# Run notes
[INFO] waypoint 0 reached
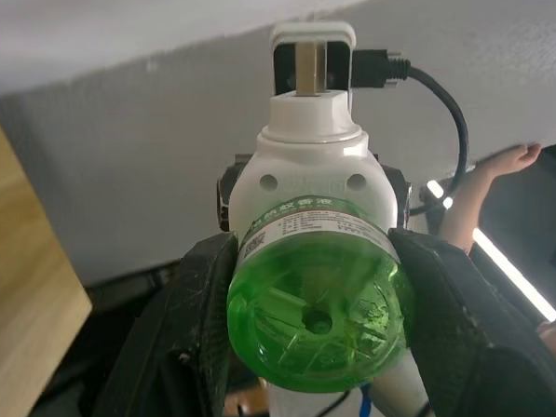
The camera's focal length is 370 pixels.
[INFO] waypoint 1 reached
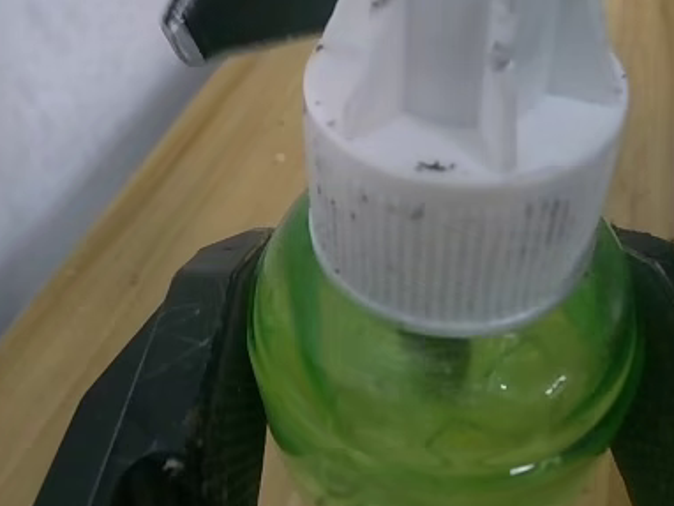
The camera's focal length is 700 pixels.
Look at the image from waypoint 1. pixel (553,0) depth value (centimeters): 5.2
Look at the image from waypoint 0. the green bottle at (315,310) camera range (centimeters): 7.7
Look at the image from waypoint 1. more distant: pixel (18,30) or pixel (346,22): pixel (18,30)
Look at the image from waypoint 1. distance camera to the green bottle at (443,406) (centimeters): 6.5
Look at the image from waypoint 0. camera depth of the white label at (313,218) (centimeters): 8.2
